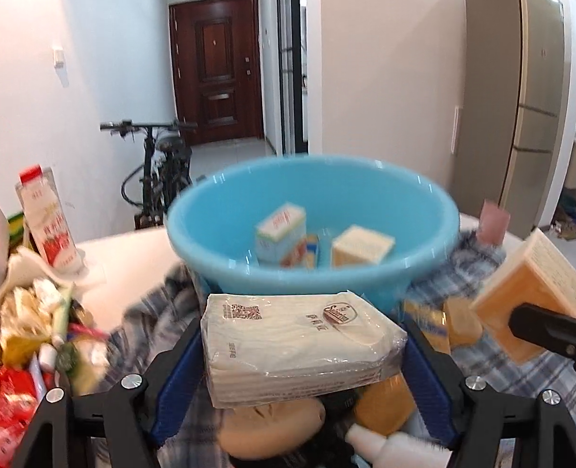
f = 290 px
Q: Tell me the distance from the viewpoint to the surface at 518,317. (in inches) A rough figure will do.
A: 4 in from the camera.
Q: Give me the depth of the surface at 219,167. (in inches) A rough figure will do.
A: Estimated at 122 in.
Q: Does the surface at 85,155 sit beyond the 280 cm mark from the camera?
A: no
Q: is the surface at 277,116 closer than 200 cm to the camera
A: no
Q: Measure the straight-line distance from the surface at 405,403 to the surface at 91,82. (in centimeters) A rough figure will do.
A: Best guess: 180 cm.
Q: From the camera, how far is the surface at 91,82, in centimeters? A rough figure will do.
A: About 116 cm.
